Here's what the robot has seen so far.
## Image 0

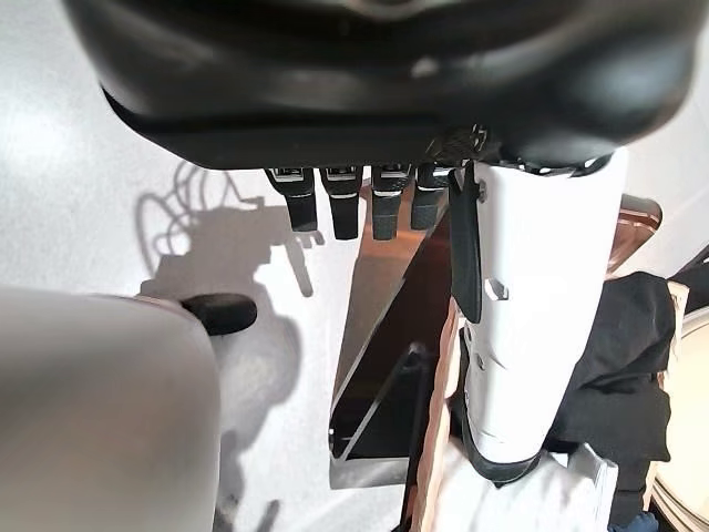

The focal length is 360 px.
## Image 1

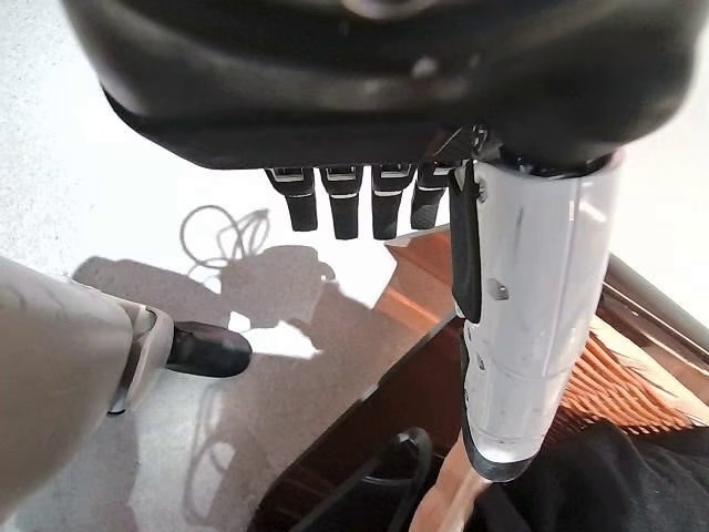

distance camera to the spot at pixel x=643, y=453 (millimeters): 176
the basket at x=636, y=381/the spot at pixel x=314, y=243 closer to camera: basket at x=636, y=381
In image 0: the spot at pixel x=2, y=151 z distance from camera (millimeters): 426
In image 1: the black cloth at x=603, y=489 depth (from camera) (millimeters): 156
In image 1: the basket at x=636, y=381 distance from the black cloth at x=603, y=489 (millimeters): 86
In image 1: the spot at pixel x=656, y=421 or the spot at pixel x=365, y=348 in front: spot at pixel x=656, y=421
